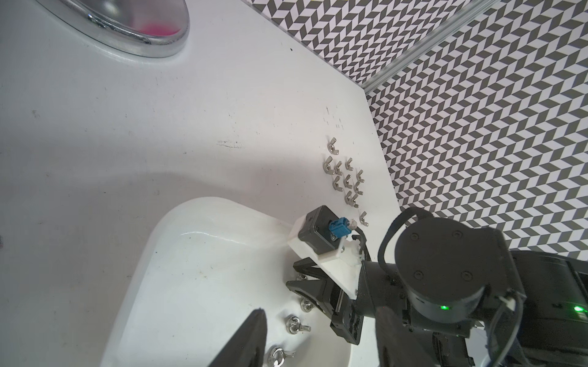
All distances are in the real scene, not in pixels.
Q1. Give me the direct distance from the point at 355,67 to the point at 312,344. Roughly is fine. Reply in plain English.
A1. Straight-line distance, the point at 355,67 to the point at 312,344: 73 centimetres.

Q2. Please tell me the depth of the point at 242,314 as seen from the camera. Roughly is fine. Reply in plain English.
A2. From the viewpoint of this photo, the point at 242,314 is 24 centimetres away.

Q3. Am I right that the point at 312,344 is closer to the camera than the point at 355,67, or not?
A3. yep

